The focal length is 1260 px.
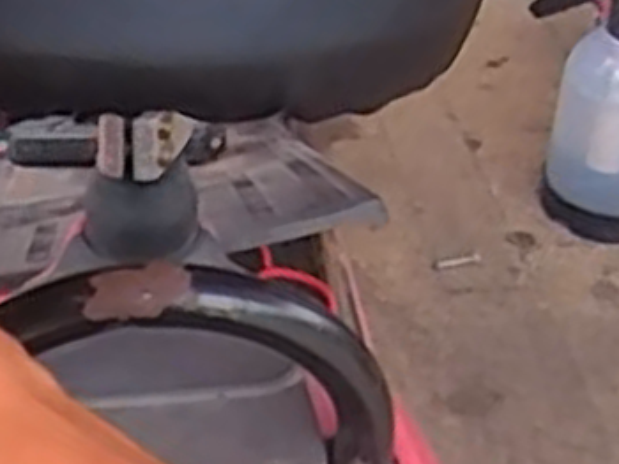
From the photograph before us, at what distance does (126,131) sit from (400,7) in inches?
5.69

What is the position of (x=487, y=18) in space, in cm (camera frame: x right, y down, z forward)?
(25.7, -30.8, 180.6)

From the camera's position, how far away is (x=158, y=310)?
0.349 meters

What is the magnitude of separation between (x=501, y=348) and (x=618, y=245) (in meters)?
0.222

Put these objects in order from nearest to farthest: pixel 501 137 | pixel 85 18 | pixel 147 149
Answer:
pixel 85 18
pixel 147 149
pixel 501 137

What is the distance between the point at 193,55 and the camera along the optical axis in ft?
0.936

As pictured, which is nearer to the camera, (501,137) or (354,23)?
(354,23)

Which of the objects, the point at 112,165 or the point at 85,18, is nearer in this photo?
the point at 85,18

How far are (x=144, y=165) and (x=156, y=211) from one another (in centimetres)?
3.4

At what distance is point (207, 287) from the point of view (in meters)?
0.353

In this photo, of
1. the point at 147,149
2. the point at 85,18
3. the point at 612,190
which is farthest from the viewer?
the point at 612,190

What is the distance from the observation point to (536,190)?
144.2 centimetres

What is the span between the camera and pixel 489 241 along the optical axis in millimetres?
1358

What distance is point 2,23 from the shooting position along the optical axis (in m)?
0.279

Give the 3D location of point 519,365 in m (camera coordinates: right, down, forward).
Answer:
(0.205, 0.130, 1.243)

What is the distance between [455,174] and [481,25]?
0.408 m

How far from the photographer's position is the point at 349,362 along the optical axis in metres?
0.378

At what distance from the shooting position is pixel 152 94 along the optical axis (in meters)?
0.293

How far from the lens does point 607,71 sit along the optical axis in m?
1.333

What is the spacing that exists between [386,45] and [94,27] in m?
0.072

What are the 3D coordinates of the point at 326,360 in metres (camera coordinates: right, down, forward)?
(0.005, 0.038, 0.374)

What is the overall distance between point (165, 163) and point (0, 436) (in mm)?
220
